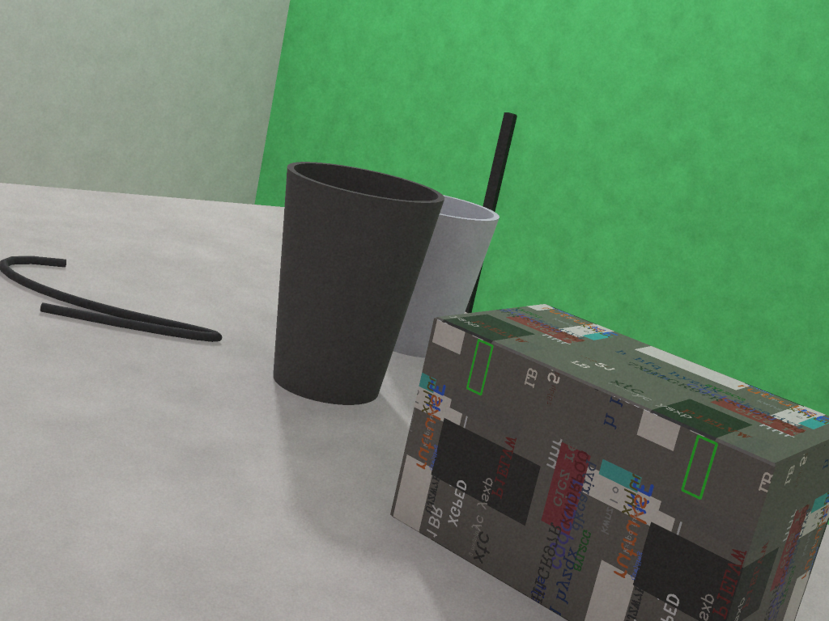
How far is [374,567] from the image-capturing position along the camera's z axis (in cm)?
38.0

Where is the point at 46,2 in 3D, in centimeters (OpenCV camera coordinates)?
(-106.4, -89.3, 324.9)

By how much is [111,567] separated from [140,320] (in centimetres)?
24.3

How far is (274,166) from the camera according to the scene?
4031 millimetres

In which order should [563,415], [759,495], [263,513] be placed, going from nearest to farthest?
1. [759,495]
2. [563,415]
3. [263,513]

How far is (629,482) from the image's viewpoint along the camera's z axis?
353mm

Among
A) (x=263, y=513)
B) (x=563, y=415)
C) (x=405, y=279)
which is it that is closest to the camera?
(x=563, y=415)

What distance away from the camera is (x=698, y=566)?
34.0 centimetres

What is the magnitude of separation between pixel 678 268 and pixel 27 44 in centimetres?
195.8

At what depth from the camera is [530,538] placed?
379 mm

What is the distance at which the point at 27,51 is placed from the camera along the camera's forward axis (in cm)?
325.6

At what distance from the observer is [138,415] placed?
1.513 ft

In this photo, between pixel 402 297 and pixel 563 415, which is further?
pixel 402 297

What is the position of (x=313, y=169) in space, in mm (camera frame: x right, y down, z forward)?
(-48, -68, 538)

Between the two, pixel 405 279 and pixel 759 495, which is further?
pixel 405 279

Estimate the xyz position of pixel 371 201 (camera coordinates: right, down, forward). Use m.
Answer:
(-0.018, -0.047, 0.484)

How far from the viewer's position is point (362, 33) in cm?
371.4

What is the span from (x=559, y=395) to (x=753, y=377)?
268.6 cm

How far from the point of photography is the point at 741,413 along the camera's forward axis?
1.191ft

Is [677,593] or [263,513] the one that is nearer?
[677,593]

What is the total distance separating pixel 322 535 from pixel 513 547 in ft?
0.22

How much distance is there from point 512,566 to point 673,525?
6.5 cm

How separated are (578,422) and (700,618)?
7.0cm
